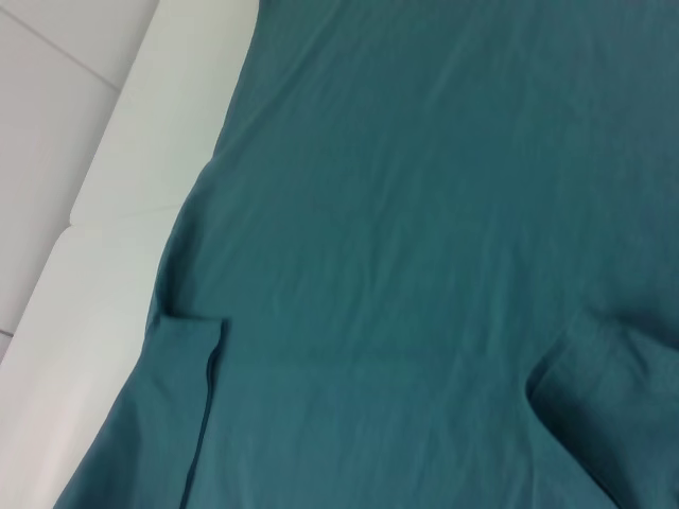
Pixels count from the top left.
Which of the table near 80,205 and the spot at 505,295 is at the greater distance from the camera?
It would be the table near 80,205.
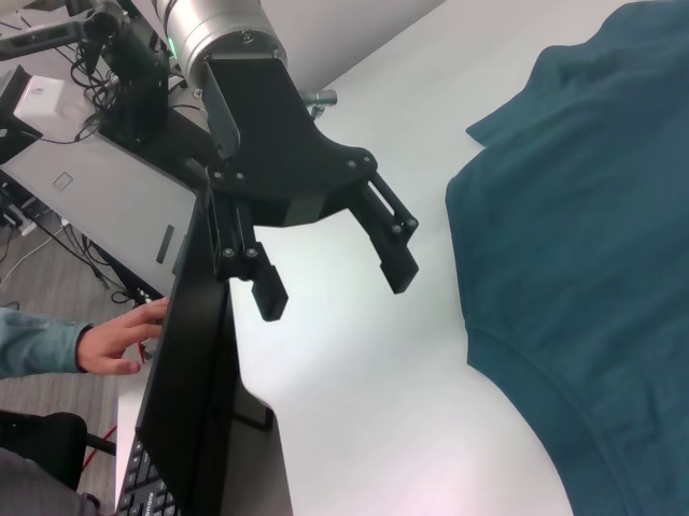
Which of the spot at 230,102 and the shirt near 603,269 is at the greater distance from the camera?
It would be the shirt near 603,269.
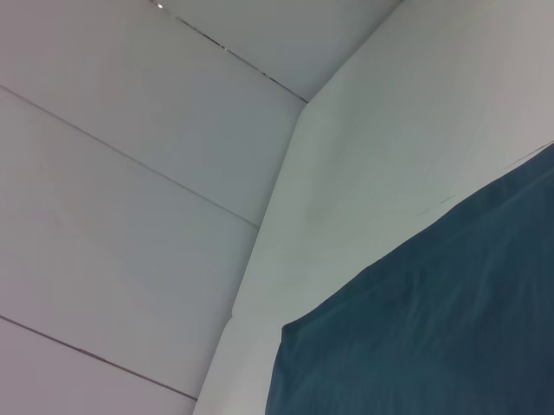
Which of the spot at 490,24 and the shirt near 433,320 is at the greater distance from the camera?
It would be the spot at 490,24.
